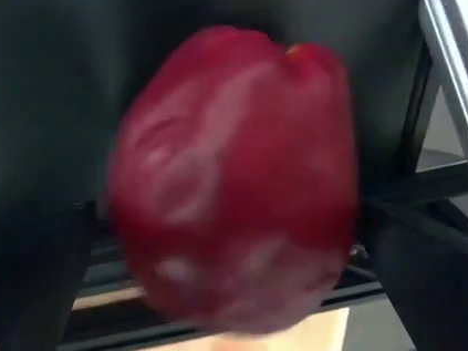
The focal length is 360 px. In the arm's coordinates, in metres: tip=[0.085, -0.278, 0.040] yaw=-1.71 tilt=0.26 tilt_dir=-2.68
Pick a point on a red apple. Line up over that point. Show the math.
Red apple: at (237, 178)
Where the gripper would land: (232, 217)
Gap right in the picture ≈ -0.002 m
Gap up in the picture ≈ 0.021 m
Picture right, in the arm's axes = (cos(yaw), sin(yaw)) = (cos(-1.71), sin(-1.71)) = (-0.139, -0.990)
Picture up, in the arm's axes = (-sin(yaw), cos(yaw)) = (0.990, -0.139)
Move = gap right * picture right + gap up * picture up = -0.002 * (-0.139, -0.990) + 0.021 * (0.990, -0.139) = (0.021, -0.001) m
Goal = tip + move = (0.085, -0.278) + (0.021, -0.001) = (0.106, -0.279) m
Distance to move = sqrt(0.021^2 + (-0.001)^2) = 0.021 m
Lined up already (within 0.02 m)? 0.021 >= 0.02, so no
